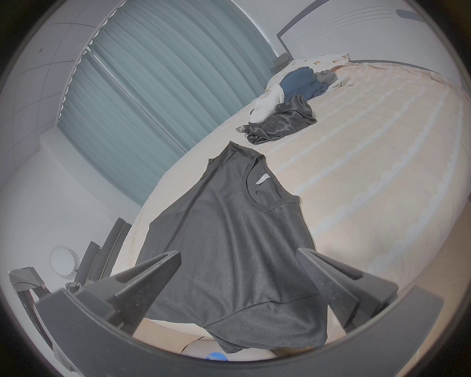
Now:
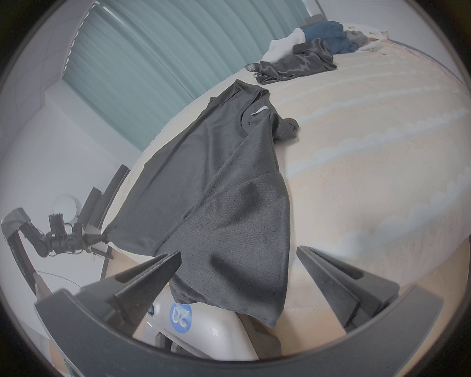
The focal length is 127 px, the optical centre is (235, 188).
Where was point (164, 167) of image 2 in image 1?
[179, 232]
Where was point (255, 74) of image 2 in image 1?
[246, 135]
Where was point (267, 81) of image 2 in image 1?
[258, 142]
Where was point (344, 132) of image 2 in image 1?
[335, 197]
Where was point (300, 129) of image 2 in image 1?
[301, 200]
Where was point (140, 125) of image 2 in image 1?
[135, 178]
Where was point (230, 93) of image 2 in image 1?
[226, 154]
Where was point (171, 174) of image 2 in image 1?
[190, 242]
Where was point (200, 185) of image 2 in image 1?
[228, 256]
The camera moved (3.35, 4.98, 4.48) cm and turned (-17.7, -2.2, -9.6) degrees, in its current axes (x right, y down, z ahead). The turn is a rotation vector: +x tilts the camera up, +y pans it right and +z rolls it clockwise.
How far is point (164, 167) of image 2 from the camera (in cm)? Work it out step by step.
Same point in image 1: (179, 232)
Lens distortion: too large to triangulate
Depth ≈ 32.0 cm
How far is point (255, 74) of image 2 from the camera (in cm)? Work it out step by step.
Same point in image 1: (246, 135)
Lens distortion: too large to triangulate
Depth ≈ 31.3 cm
